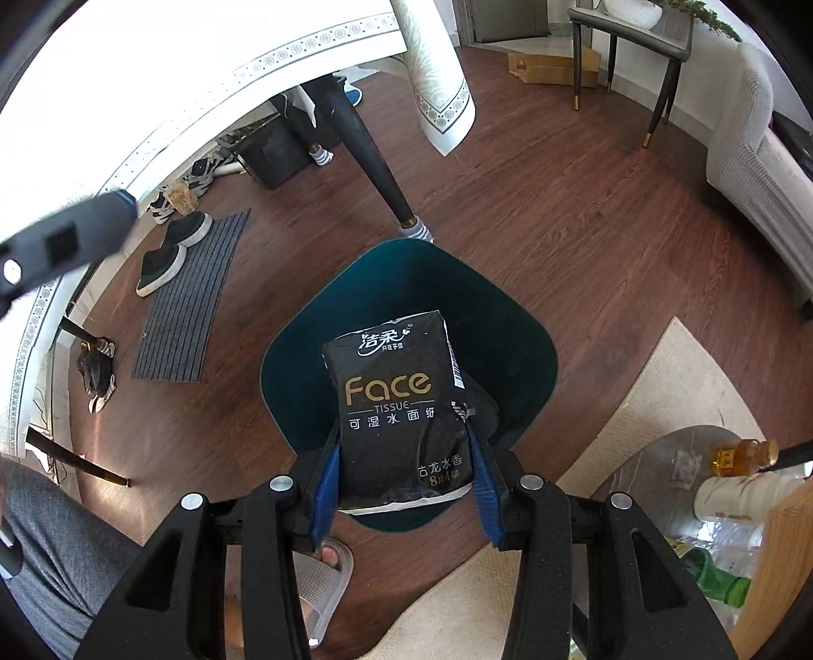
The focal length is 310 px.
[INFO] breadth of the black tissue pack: 4.5 cm
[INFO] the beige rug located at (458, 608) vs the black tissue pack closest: the black tissue pack
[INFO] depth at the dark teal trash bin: 33.2 cm
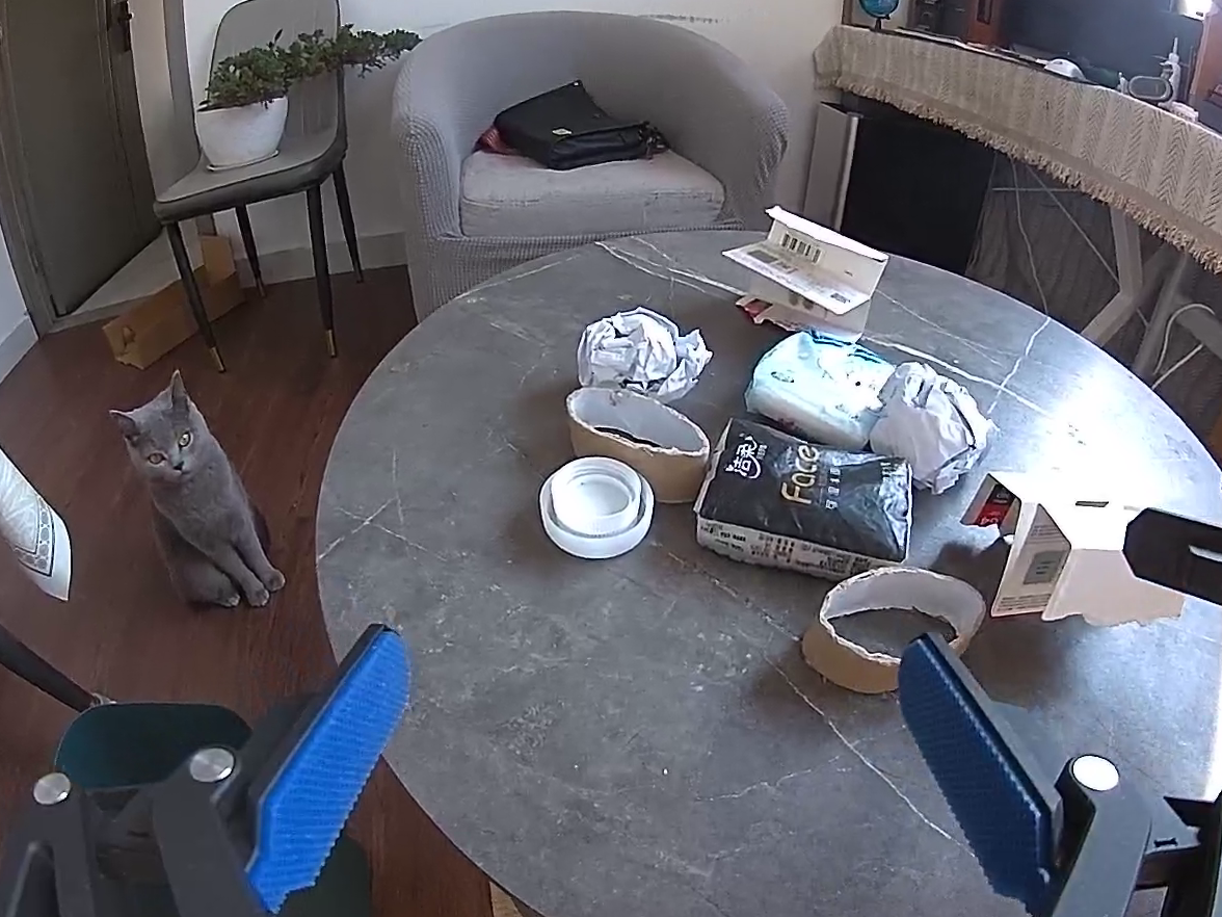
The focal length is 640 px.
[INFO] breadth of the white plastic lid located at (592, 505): 4.0 cm
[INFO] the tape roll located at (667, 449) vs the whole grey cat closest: the tape roll
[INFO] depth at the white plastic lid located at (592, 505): 22.2 cm
